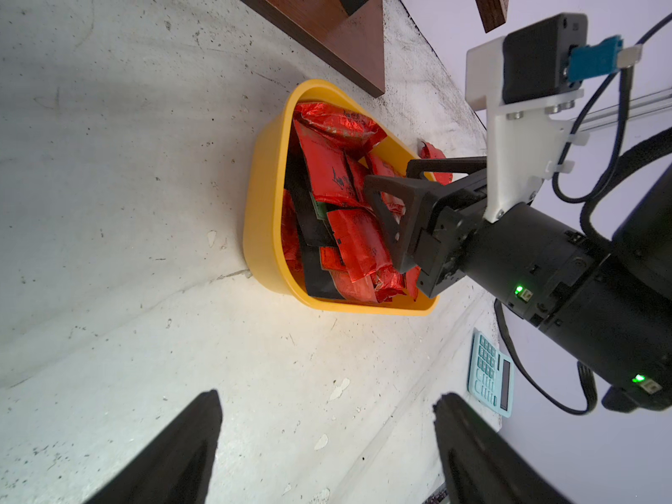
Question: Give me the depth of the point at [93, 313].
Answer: I'd estimate 15.8 cm.

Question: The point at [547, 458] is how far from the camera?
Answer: That's 66.1 cm.

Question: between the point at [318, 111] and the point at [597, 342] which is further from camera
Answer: The point at [318, 111] is deeper.

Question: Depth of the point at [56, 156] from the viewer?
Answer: Its depth is about 15.1 cm.

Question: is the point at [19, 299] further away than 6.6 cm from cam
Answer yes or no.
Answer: yes

